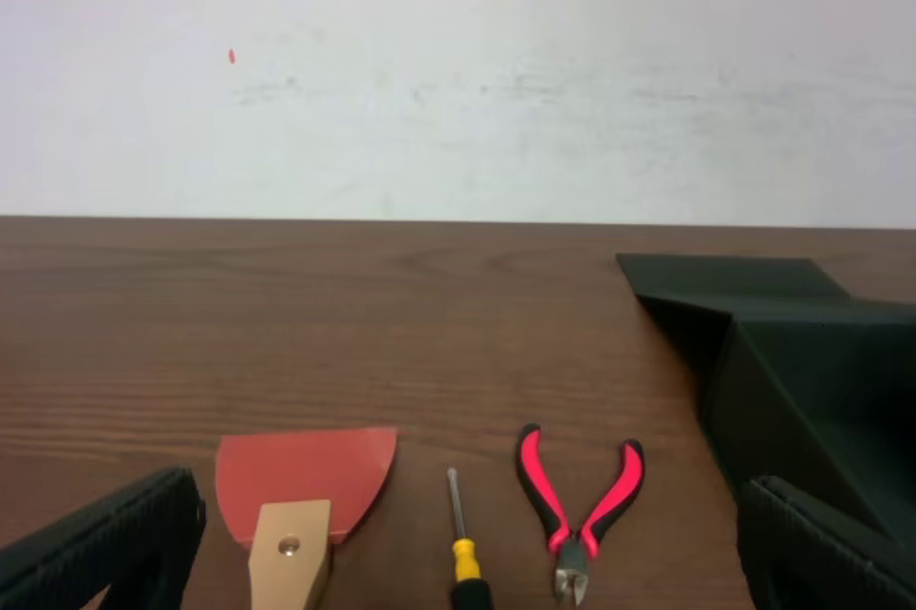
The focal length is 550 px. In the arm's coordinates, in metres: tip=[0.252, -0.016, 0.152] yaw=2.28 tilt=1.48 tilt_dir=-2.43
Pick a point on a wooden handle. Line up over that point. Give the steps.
Wooden handle: pixel (288, 571)
Spot straight below the gripper: below the picture
Gap right in the picture ~ -0.077 m
Gap up in the picture ~ 0.083 m
Picture right, in the arm's axes = (cos(yaw), sin(yaw)) = (cos(2.28), sin(2.28)) = (-0.651, 0.759)
Picture up, in the arm's axes = (-sin(yaw), cos(yaw)) = (-0.759, -0.651)
Move = gap right * picture right + gap up * picture up = -0.077 * (-0.651, 0.759) + 0.083 * (-0.759, -0.651) = (-0.013, -0.112) m
New position = tip + move = (0.252, -0.016) + (-0.013, -0.112) = (0.239, -0.128) m
Distance to move = sqrt((-0.013)**2 + (-0.112)**2) = 0.113 m
Lined up before moving (within 0.02 m)? 0.113 >= 0.02, so no
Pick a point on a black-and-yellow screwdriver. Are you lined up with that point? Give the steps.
Black-and-yellow screwdriver: pixel (461, 547)
Spot straight below the gripper: below the picture
Gap right in the picture ~ -0.001 m
Gap up in the picture ~ 0.102 m
Picture right, in the arm's axes = (cos(yaw), sin(yaw)) = (cos(2.28), sin(2.28)) = (-0.651, 0.759)
Picture up, in the arm's axes = (-sin(yaw), cos(yaw)) = (-0.759, -0.651)
Move = gap right * picture right + gap up * picture up = -0.001 * (-0.651, 0.759) + 0.102 * (-0.759, -0.651) = (-0.077, -0.067) m
New position = tip + move = (0.252, -0.016) + (-0.077, -0.067) = (0.175, -0.083) m
Distance to move = sqrt((-0.077)**2 + (-0.067)**2) = 0.102 m
Lined up (within 0.02 m)? 0.102 >= 0.02, so no
